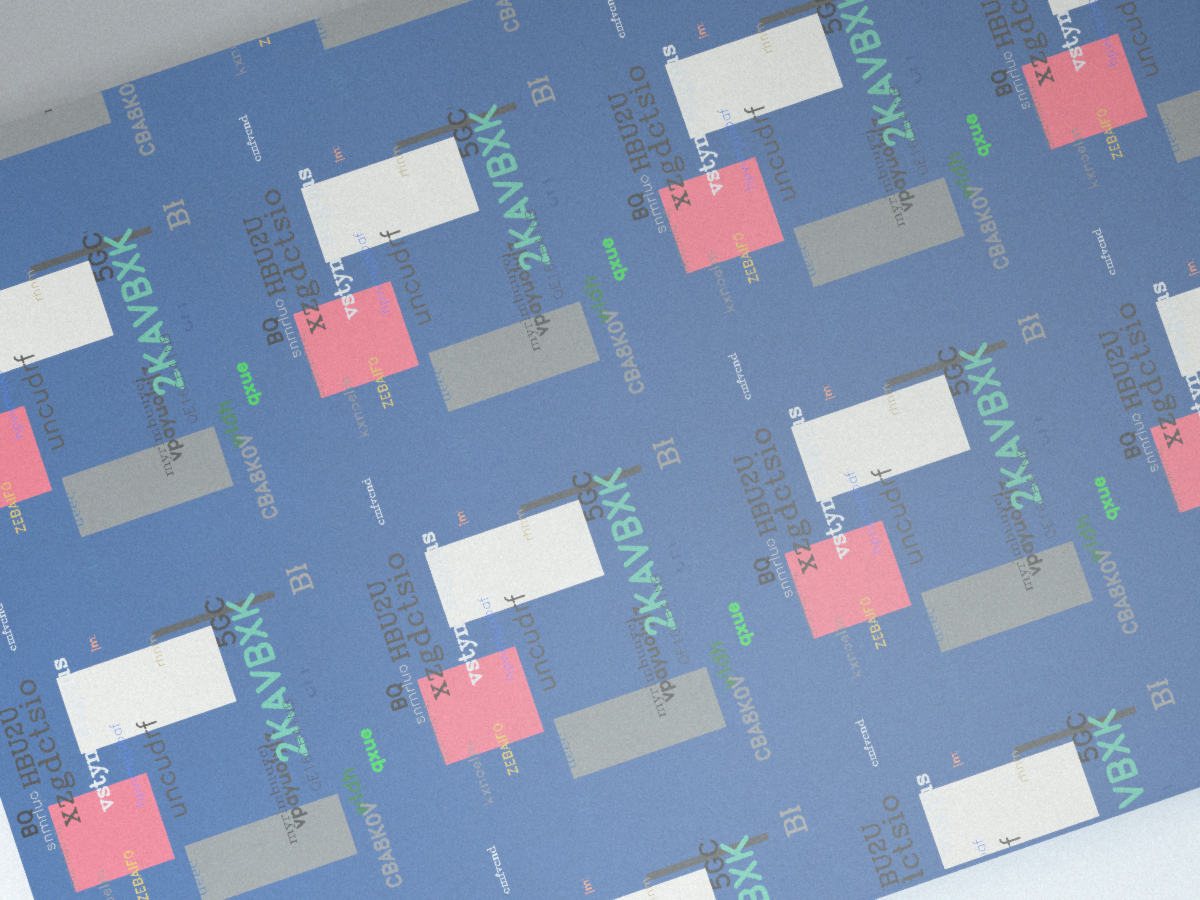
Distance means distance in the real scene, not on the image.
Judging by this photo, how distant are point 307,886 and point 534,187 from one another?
12.0 centimetres

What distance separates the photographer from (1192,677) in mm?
670

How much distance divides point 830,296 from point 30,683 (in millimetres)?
146

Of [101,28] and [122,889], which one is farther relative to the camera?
[101,28]

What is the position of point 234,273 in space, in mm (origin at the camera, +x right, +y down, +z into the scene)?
(-60, -29, 675)

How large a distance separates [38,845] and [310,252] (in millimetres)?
107

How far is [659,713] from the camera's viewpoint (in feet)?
2.20

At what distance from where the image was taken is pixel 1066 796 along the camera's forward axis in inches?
26.32

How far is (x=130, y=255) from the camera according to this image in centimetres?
67.6

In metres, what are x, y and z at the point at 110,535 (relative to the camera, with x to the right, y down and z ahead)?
(-0.080, 0.014, 0.672)

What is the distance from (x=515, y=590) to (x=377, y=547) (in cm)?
2.4

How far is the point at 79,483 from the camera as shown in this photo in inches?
26.48

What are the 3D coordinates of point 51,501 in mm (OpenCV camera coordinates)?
(-90, 8, 672)

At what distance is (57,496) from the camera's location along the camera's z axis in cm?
67.3

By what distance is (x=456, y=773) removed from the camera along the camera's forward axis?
0.67 meters

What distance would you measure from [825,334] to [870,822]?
0.263ft

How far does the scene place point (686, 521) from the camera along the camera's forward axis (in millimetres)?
672

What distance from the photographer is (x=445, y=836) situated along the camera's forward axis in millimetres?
668

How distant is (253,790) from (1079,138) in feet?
0.57
